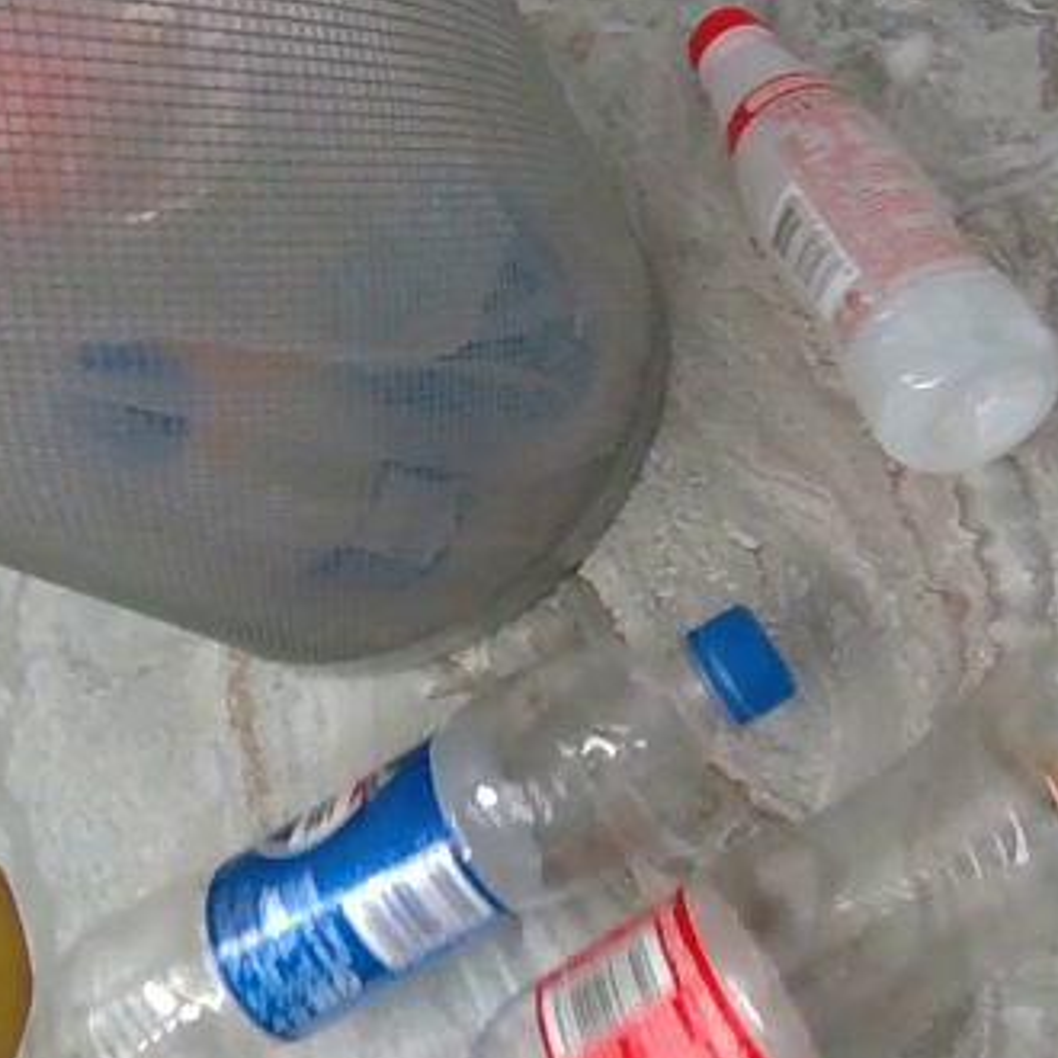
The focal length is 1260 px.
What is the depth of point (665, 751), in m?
0.361
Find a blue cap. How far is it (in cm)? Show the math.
Position in the image: (735, 652)
Edges: (714, 620), (770, 710)
Size in the image = √((770 − 714)² + (710 − 620)²) = 106 px
Physical size ≈ 2.8 cm
Depth = focal length × physical size / size in the image = 1260 × 2.8 / 106 = 33.3 cm
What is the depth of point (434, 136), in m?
0.285
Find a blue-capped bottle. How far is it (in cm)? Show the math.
Position in the image: (572, 771)
Edges: (379, 770), (465, 942)
Size in the image = √((465 − 379)² + (942 − 770)²) = 192 px
Physical size ≈ 5.2 cm
Depth = focal length × physical size / size in the image = 1260 × 5.2 / 192 = 34.1 cm
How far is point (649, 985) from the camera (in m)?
0.291
